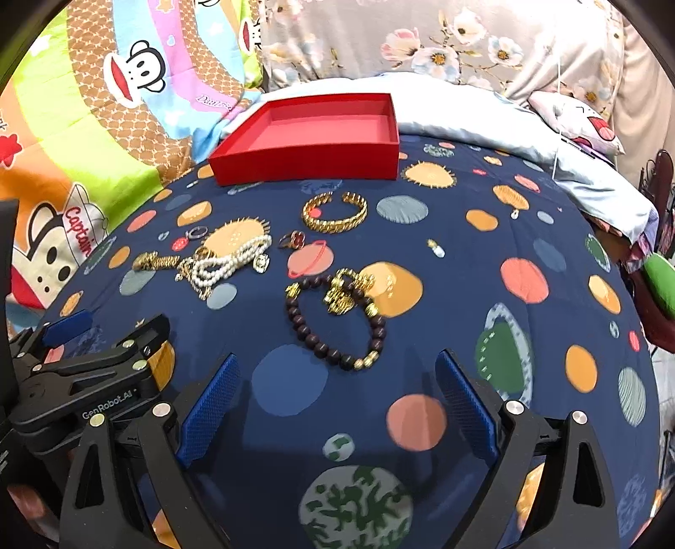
distance camera to point (x=528, y=311)	14.9 centimetres.
viewer distance to the pale blue pillow at (x=527, y=139)	37.3 centimetres.
the small charm at (x=436, y=249) depth (from camera)	19.6 centimetres.
point (x=436, y=213) depth value	23.2 centimetres.
